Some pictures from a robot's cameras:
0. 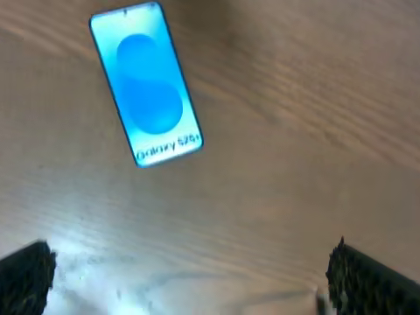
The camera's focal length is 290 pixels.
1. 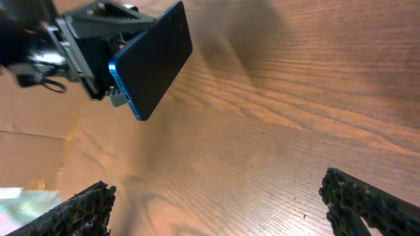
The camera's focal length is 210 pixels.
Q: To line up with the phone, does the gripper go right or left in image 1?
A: Left
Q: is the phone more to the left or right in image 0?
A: Left
